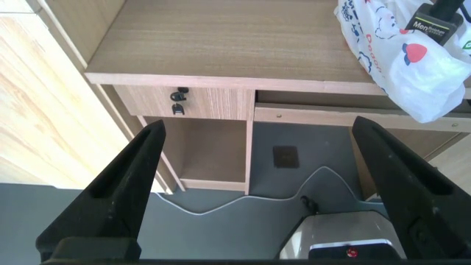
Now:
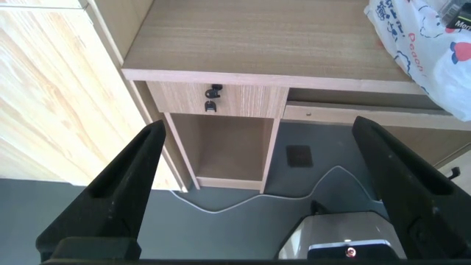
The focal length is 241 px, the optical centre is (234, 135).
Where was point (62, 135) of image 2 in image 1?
[37, 139]
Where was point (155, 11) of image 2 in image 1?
[124, 14]
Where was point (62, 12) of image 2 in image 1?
[16, 17]
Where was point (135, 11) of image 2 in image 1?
[100, 15]
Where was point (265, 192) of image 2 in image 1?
[250, 193]
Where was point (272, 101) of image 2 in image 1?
[240, 104]
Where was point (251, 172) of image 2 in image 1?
[234, 174]
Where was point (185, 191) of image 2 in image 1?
[170, 193]
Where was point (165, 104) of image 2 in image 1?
[135, 108]
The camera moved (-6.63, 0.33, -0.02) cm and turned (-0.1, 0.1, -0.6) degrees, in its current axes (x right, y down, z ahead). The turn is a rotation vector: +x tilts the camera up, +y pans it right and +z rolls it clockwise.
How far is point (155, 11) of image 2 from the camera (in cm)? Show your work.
In image 1: (124, 14)
Lens distortion: small
With the camera's turn undone = (124, 14) rotated by (0.1, -0.1, 0.6) degrees = (125, 12)
Shift in x = 125 - 155 = -30 px
Pixels from centre = 125 - 234 = -109 px
Depth = (focal length · move right - pixels from centre · move ahead) / shift = (241 · (-6.63) - (-109) · (-0.02)) / (-30) = (-1597.83 - 2.18) / (-30) = -1600.01 / (-30) = 53.3 cm
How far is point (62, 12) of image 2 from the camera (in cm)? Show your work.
In image 1: (16, 17)
Lens distortion: small
With the camera's turn undone = (16, 17) rotated by (0.1, -0.1, 0.6) degrees = (16, 14)
Shift in x = 16 - 62 = -46 px
Pixels from centre = 16 - 234 = -218 px
Depth = (focal length · move right - pixels from centre · move ahead) / shift = (241 · (-6.63) - (-218) · (-0.02)) / (-46) = (-1597.83 - 4.36) / (-46) = -1602.19 / (-46) = 34.8 cm
